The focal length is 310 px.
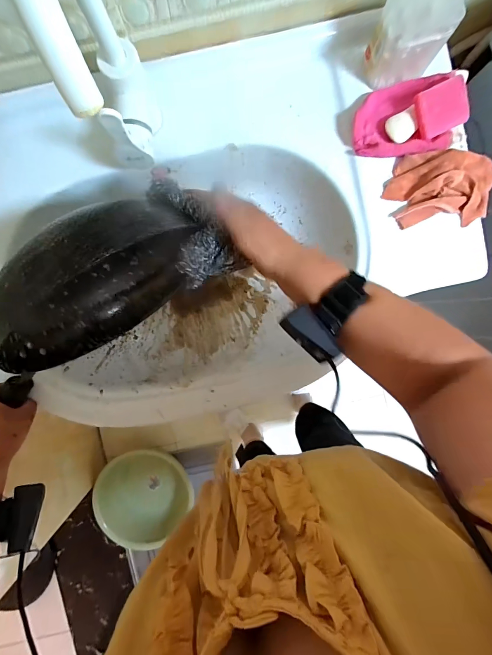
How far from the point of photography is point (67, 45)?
0.512 ft

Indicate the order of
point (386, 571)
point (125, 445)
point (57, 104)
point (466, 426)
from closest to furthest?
point (386, 571), point (466, 426), point (57, 104), point (125, 445)

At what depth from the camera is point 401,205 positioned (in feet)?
1.470

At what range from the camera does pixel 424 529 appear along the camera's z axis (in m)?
0.181

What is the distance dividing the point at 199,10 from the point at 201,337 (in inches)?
17.67

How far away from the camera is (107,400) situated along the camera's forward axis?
0.450 metres

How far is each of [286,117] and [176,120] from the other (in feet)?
0.532

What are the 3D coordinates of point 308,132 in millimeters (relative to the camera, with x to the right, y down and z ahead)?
(91, -290, 449)

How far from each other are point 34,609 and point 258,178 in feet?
5.678

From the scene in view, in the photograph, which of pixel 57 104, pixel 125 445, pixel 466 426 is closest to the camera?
pixel 466 426

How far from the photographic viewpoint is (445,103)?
16.10 inches

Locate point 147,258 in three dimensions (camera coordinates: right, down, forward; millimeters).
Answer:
(-172, -119, 519)

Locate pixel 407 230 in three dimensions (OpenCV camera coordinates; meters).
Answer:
(0.232, -0.141, 0.447)

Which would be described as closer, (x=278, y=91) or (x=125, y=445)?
(x=278, y=91)

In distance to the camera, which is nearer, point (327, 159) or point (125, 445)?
point (327, 159)

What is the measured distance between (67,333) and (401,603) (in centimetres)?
49.9

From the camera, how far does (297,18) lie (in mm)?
411

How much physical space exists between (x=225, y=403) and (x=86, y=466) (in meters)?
0.962

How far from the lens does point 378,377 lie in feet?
1.127

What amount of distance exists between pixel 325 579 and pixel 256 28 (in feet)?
1.965

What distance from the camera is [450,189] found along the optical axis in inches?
16.89

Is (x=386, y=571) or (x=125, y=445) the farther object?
(x=125, y=445)

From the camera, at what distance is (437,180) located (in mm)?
424
